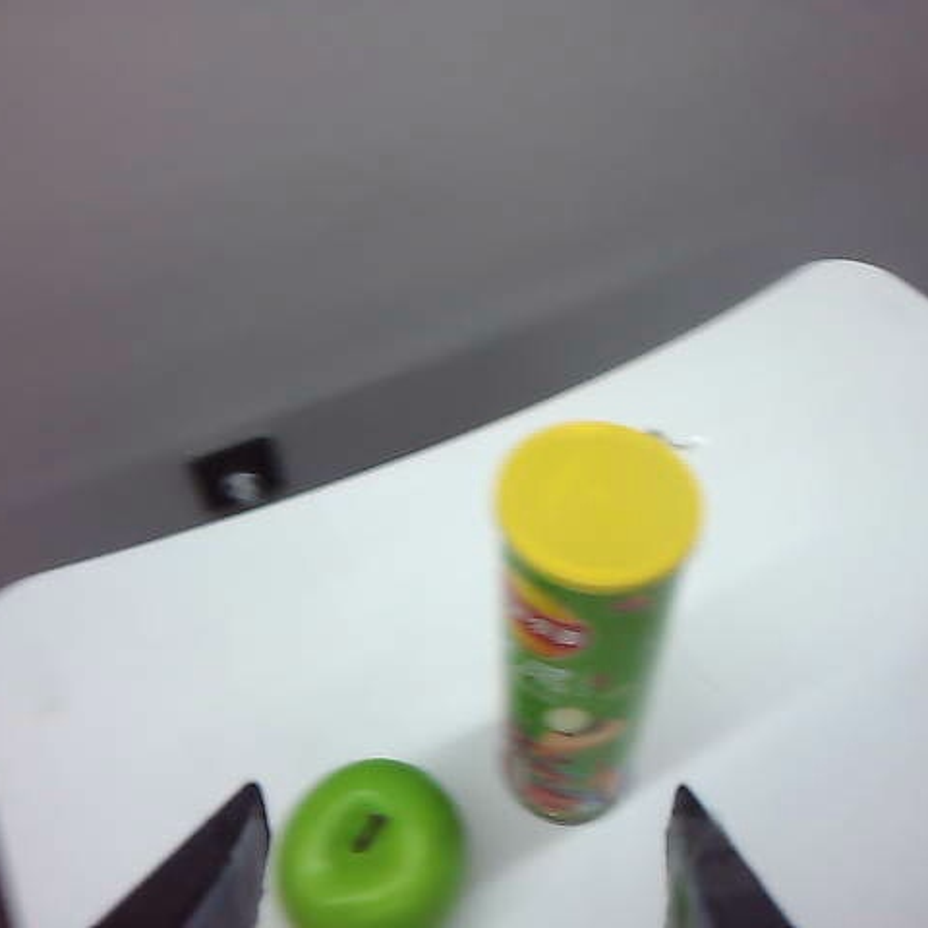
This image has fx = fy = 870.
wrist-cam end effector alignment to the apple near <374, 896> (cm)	left: 6.2 and down: 23.7
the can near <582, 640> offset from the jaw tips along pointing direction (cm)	15.7
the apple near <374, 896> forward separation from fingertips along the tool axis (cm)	15.7
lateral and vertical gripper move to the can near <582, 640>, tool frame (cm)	right: 1.8 and down: 10.8
